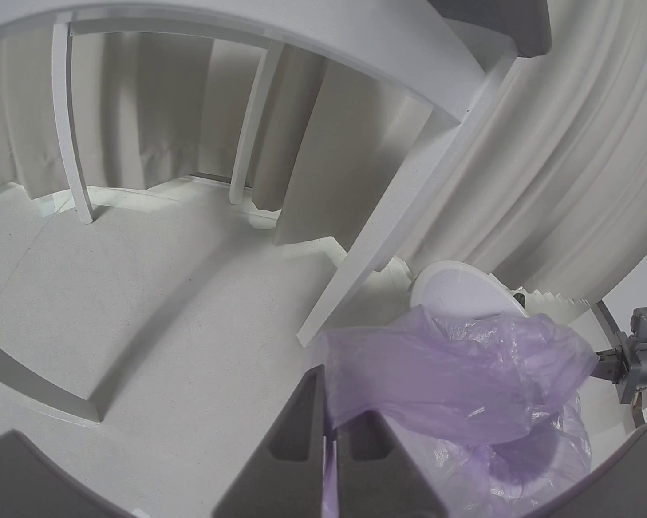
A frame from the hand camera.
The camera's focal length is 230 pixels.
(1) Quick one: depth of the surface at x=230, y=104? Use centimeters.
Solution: approximately 40.0 centimeters
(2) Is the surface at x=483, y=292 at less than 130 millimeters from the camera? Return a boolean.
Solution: false
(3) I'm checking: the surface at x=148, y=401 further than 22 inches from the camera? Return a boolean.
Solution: false
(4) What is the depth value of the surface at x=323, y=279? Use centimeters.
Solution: approximately 48.0 centimeters
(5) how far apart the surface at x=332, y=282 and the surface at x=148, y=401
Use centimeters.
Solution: approximately 28.6 centimeters
